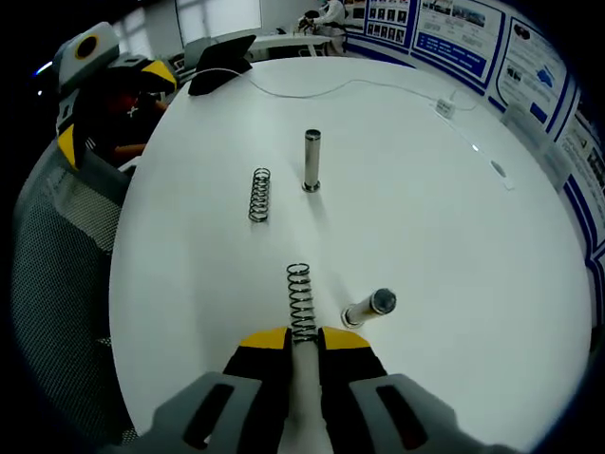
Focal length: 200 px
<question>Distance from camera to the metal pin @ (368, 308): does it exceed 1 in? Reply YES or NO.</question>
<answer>YES.</answer>
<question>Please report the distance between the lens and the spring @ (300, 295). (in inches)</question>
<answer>Roughly 5.2 in.</answer>
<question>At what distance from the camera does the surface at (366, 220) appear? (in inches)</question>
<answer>Roughly 6.4 in.</answer>
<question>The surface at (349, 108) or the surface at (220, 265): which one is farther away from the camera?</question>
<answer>The surface at (349, 108).</answer>
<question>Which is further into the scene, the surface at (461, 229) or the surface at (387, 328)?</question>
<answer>The surface at (461, 229).</answer>
